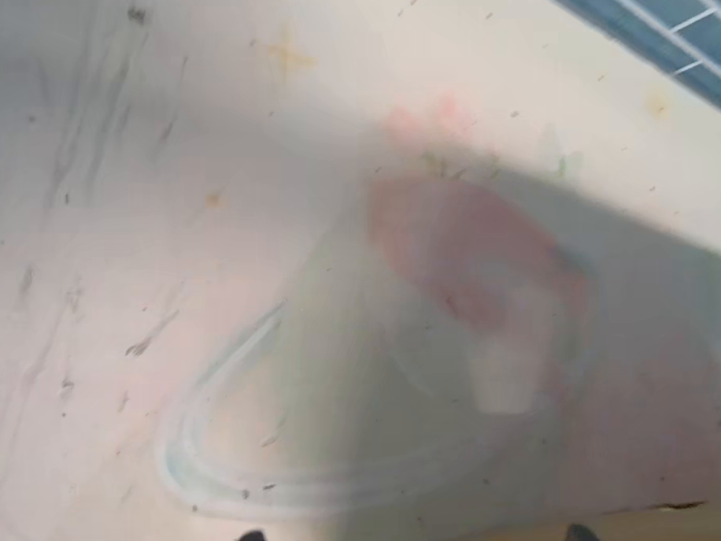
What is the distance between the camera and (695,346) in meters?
0.39

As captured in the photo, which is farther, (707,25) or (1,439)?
(707,25)

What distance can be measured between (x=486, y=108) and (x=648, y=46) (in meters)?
0.26

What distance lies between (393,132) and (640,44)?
32.3cm

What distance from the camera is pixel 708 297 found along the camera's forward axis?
0.41 metres

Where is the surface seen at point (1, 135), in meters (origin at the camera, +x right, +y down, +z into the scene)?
(-0.119, -0.043, 0.189)

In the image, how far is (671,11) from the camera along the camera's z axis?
0.41 m

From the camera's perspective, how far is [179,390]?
206 millimetres

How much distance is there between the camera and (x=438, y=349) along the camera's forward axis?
0.27 m

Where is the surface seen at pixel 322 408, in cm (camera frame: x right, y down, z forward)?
(-1.5, 5.4, 23.2)

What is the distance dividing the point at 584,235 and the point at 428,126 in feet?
0.45

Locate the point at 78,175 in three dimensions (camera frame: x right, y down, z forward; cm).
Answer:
(-9.9, -3.2, 19.9)

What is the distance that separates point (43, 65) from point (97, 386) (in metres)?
0.11

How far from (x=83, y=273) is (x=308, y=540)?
0.13 metres

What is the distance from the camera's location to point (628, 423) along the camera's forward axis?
0.34m

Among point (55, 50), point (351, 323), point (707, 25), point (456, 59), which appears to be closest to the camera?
point (55, 50)

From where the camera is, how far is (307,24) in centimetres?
25.5

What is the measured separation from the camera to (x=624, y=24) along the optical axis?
42.9cm

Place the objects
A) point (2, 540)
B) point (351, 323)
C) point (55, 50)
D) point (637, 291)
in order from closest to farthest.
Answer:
point (2, 540)
point (55, 50)
point (351, 323)
point (637, 291)

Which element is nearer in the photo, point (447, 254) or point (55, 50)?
point (55, 50)

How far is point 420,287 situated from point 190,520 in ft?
0.44

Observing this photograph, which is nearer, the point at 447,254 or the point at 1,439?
the point at 1,439

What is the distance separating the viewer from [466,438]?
0.27 metres
